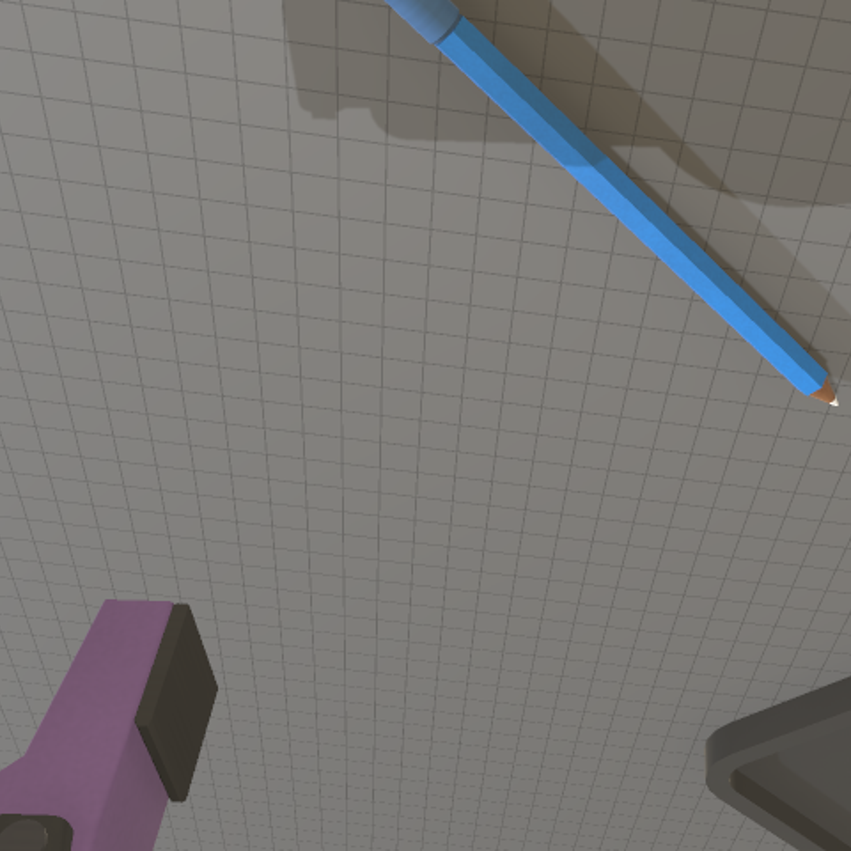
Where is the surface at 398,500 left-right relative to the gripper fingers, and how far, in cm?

6.0 centimeters to the left or so.

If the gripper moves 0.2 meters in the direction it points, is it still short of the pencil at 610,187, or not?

No.

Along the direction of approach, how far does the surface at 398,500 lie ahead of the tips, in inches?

Estimated 5.4 inches.

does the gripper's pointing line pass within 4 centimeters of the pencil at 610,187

Yes.

